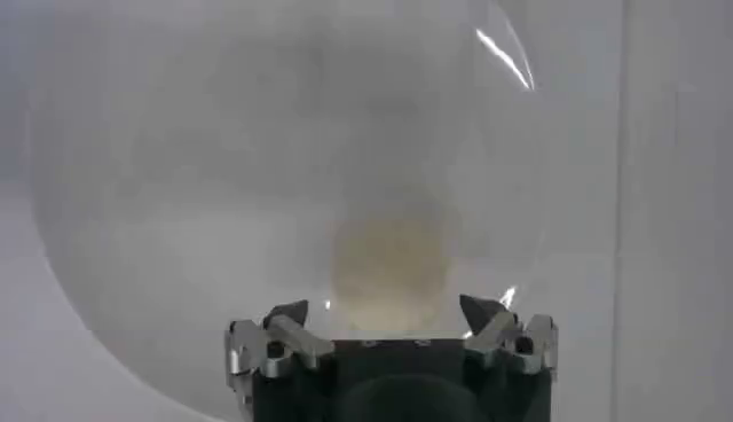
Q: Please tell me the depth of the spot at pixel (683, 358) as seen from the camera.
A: about 31.4 centimeters
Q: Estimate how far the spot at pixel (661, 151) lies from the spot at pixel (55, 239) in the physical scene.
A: about 41.4 centimeters
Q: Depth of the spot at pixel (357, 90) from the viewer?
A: about 23.6 centimeters
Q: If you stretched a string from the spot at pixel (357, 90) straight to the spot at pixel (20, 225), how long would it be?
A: about 19.9 centimeters
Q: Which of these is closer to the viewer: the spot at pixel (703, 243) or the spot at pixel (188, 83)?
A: the spot at pixel (188, 83)
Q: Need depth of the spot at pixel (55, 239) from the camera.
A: about 19.8 centimeters
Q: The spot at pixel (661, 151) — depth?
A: about 29.8 centimeters
